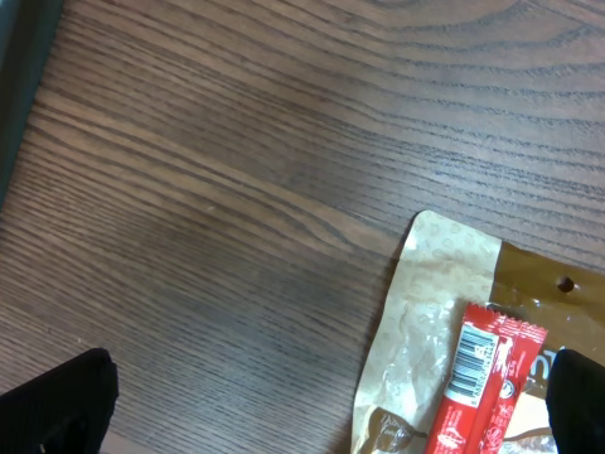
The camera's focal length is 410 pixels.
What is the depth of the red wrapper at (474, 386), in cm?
16.6
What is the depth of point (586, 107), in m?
0.19
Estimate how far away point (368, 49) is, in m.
0.19
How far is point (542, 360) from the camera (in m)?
0.18
